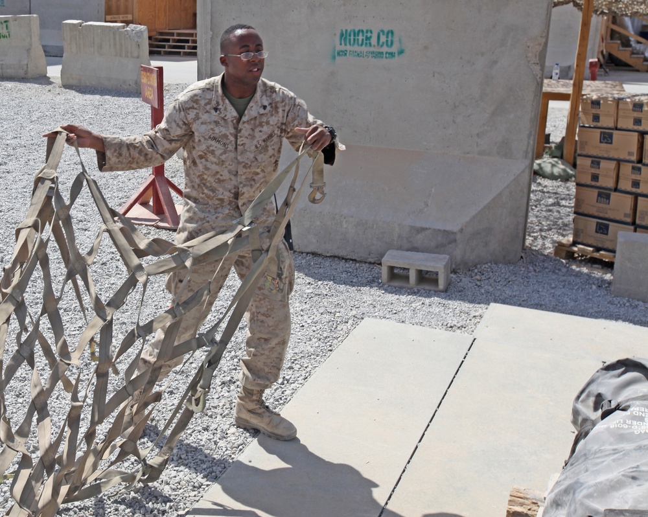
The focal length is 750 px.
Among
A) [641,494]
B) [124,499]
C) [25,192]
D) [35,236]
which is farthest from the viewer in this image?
[25,192]

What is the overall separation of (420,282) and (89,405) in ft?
9.11

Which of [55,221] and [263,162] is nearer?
[55,221]

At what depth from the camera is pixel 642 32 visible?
23.7 meters

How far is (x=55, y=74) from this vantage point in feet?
51.5

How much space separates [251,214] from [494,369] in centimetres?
208

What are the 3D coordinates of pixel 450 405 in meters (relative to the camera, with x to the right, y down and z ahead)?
(0.66, 0.76, 3.89)

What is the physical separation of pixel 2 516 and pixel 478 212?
411 cm

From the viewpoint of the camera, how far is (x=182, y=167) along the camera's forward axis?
8.88 m

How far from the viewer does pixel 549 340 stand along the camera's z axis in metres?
4.68

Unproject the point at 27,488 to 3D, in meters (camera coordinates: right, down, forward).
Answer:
(-0.97, 0.75, 2.44)

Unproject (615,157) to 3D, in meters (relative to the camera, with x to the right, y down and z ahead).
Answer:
(2.43, -0.85, 6.23)

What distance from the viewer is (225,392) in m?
3.99

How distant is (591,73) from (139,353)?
45.4ft

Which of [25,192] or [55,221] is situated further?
[25,192]

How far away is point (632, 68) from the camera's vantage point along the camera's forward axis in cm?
2162

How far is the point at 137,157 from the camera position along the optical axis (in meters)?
3.16

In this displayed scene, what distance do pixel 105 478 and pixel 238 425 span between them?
2.84ft

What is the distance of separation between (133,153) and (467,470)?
201cm

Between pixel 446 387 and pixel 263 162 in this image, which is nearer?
pixel 263 162

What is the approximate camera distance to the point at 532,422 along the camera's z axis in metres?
3.77

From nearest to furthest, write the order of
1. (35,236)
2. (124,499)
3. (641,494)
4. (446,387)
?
(641,494) → (35,236) → (124,499) → (446,387)

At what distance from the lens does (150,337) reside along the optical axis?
4.47 metres
